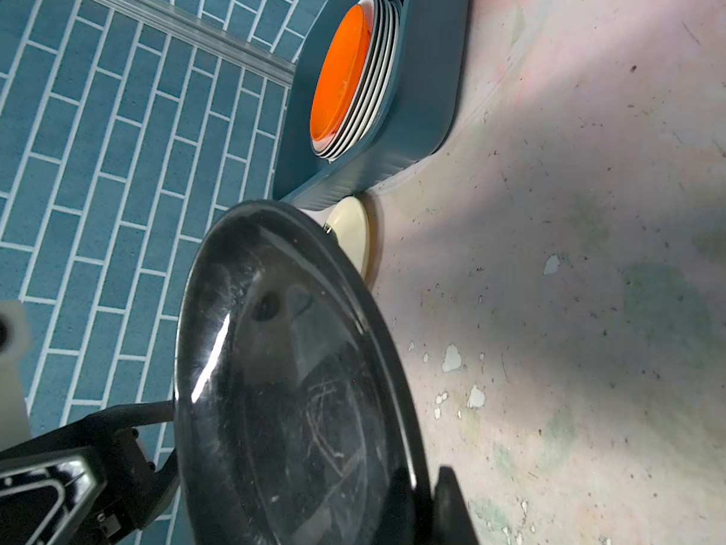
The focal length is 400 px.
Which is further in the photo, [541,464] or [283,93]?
[283,93]

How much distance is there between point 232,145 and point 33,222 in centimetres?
30.6

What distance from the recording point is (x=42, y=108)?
663 millimetres

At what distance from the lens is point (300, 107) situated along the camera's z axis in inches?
24.03

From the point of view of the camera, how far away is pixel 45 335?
0.64 metres

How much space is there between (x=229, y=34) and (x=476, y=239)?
69.4cm

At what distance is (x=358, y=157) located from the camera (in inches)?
13.57

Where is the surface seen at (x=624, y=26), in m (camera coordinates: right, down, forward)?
(0.146, -0.128, 0.202)

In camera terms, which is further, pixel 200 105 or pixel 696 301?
pixel 200 105

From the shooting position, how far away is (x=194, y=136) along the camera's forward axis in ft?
2.47

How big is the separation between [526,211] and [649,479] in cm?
14.8

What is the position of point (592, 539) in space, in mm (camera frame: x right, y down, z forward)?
(105, 114, 175)

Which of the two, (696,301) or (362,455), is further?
(696,301)

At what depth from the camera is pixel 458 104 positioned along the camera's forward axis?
336mm

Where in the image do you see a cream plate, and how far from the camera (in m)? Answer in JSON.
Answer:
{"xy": [351, 222], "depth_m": 0.474}

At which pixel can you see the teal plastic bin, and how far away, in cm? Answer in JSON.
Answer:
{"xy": [431, 68], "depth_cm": 30.7}

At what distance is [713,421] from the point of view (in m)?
0.14

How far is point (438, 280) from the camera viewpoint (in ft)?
1.04

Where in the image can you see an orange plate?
[339,75]

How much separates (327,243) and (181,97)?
29.96 inches
